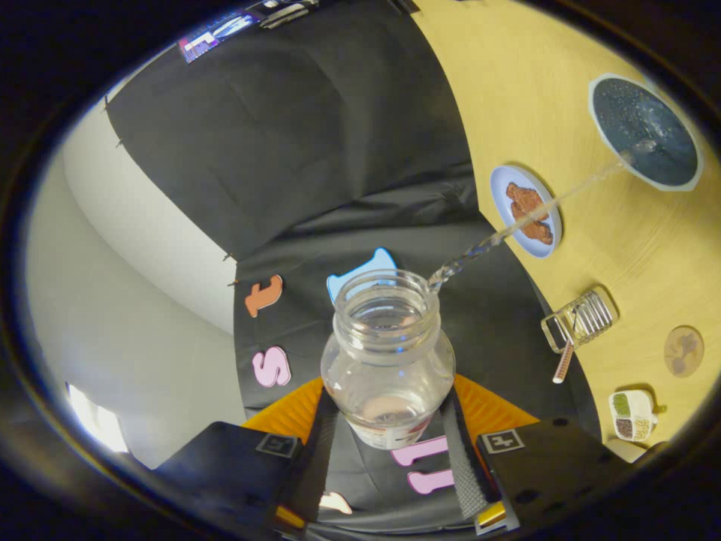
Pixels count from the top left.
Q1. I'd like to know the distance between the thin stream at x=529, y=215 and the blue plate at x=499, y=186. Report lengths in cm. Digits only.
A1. 12.5

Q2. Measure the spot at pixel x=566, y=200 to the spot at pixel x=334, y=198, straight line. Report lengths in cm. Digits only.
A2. 105.4

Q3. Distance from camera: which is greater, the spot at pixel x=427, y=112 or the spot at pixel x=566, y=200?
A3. spot at pixel x=427, y=112

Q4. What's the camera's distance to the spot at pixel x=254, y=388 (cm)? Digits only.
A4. 88.5

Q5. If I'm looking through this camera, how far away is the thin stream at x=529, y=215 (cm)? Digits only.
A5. 34.6

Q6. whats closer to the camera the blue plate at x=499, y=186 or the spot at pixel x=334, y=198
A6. blue plate at x=499, y=186

